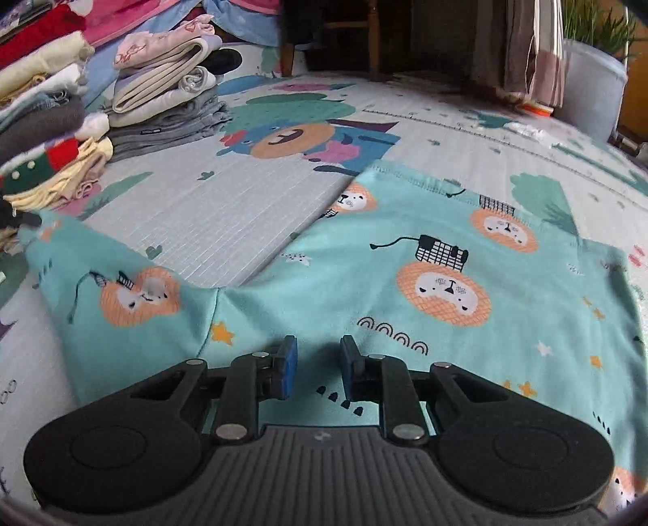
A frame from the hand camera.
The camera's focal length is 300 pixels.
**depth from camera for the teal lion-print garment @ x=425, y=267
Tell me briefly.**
That's 8.7 in.

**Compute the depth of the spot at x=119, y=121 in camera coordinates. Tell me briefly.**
Looks like 15.2 in.

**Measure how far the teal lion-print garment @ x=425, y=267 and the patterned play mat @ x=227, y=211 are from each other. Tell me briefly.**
They're about 7.9 in apart.

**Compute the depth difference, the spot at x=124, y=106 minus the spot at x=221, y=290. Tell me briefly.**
Around 6.5 in deeper.

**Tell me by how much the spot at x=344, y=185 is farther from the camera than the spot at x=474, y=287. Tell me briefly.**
Something like 4.4 in.

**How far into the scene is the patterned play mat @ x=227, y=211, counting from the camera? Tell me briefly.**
Approximately 11.5 in.

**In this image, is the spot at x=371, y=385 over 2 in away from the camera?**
Yes

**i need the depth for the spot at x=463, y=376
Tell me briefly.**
It's about 3.1 in away.

